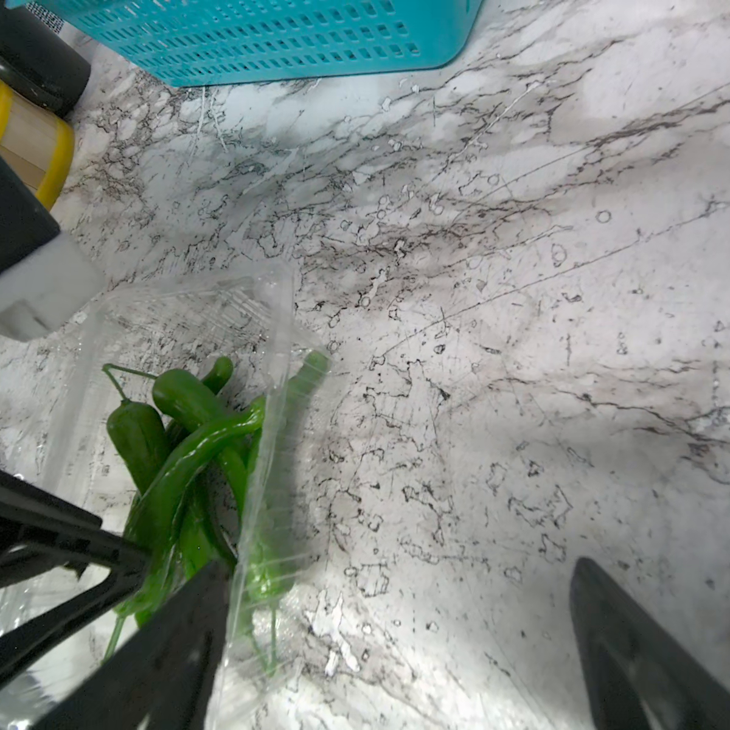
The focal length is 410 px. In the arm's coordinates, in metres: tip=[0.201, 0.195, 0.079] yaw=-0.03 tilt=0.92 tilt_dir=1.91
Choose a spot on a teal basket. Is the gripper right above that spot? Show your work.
Teal basket: at (197, 41)
Going straight down, the gripper lands at: (477, 565)
Offset right in the picture ≈ -0.159 m
Offset up in the picture ≈ 0.293 m
Picture right, in the arm's axes = (cos(yaw), sin(yaw)) = (cos(-0.03), sin(-0.03)) = (1.000, -0.030)
Picture up, in the arm's axes = (-sin(yaw), cos(yaw)) = (0.030, 1.000)
Move = offset right × picture right + offset up × picture up = -0.159 × (1.000, -0.030) + 0.293 × (0.030, 1.000) = (-0.150, 0.298) m
Target = tip + move = (0.201, 0.195) + (-0.150, 0.298) = (0.051, 0.493) m
Distance to move = √((-0.150)² + 0.298²) = 0.334 m
Lined up (within 0.02 m)? 0.334 ≥ 0.02, so no
